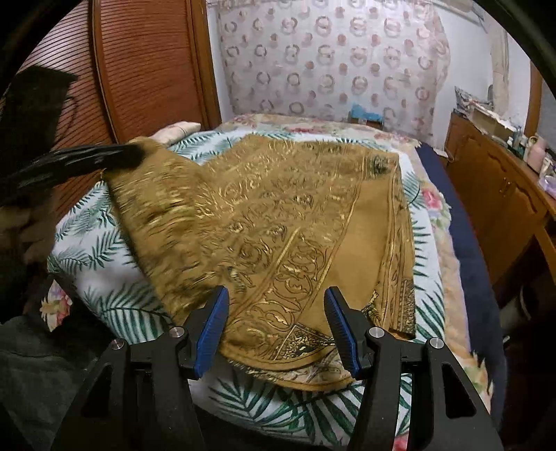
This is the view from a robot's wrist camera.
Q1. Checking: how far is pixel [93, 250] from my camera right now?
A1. 9.6 in

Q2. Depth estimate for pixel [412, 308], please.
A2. 5.6 in

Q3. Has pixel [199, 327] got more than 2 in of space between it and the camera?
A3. yes

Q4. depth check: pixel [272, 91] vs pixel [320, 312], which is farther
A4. pixel [272, 91]

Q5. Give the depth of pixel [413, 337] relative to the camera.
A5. 5.1 in

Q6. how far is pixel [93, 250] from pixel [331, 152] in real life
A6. 15.7 in

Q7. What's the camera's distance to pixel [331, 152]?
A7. 12.6 in

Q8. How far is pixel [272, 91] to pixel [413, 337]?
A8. 90.5 in

